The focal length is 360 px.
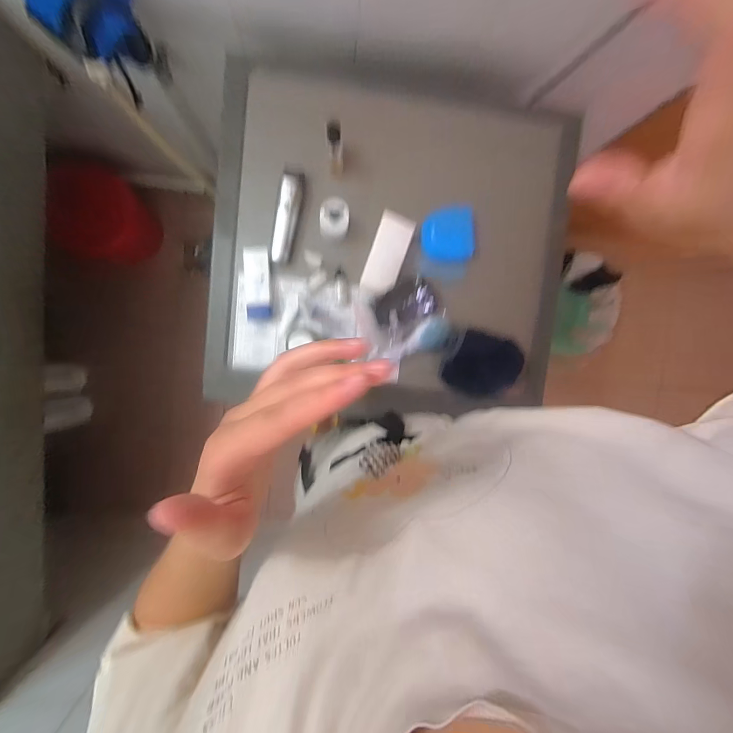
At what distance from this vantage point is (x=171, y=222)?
4.524 feet

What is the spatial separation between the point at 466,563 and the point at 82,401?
154.4cm

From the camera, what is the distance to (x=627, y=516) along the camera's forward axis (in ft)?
0.743

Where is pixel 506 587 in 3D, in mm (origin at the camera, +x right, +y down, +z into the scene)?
(82, 130, 208)

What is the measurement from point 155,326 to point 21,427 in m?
0.841

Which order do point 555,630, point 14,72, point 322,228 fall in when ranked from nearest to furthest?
point 555,630 → point 322,228 → point 14,72

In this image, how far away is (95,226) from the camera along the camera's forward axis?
46.25 inches

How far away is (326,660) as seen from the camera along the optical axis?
0.657 ft

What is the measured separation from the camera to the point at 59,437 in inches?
46.08

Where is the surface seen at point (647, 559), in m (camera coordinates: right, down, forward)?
(0.158, 0.109, 0.200)

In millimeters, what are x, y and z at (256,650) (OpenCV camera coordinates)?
(-67, 174, 217)

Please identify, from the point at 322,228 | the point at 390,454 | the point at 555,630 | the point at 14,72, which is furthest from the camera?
the point at 14,72

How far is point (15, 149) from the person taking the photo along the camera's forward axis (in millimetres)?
665

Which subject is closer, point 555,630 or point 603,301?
point 555,630

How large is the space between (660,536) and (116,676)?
0.386 m

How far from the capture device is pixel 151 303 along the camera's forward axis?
4.757 ft

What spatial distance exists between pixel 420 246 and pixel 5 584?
101.3cm

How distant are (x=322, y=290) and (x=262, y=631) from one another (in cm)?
46.3

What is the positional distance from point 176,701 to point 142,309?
1487mm

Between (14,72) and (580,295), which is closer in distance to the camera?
(14,72)

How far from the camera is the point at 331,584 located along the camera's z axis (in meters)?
0.235

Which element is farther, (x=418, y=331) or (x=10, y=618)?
(x=10, y=618)

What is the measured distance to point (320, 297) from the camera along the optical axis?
0.584m
